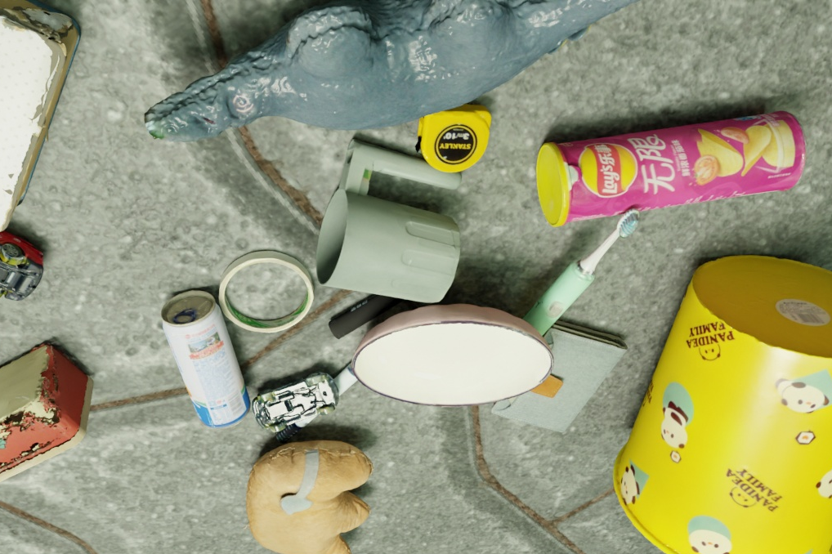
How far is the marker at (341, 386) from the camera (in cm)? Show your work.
Edges: (280, 442), (352, 371)
True size parallel to the image plane ≈ 10.6 cm
Apparent size = sqrt((352 - 280)^2 + (442 - 371)^2) = 101 px
Focal length ≈ 750 px
Distance = focal length * true size / apparent size = 750 * 10.6 / 101 = 78.7 cm
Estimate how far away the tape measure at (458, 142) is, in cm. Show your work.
Edges: (417, 134), (489, 134)
True size parallel to the image plane ≈ 5.9 cm
Apparent size = 489 - 417 = 72 px
Distance = focal length * true size / apparent size = 750 * 5.9 / 72 = 61.5 cm
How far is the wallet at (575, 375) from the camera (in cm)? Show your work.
Edges: (594, 329), (524, 424)
True size parallel to the image plane ≈ 12.7 cm
Apparent size = sqrt((594 - 524)^2 + (424 - 329)^2) = 118 px
Distance = focal length * true size / apparent size = 750 * 12.7 / 118 = 80.7 cm
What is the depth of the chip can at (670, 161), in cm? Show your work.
Edges: (537, 187), (806, 149)
True size parallel to the image plane ≈ 23.2 cm
Apparent size = sqrt((806 - 537)^2 + (187 - 149)^2) = 272 px
Distance = focal length * true size / apparent size = 750 * 23.2 / 272 = 64.0 cm
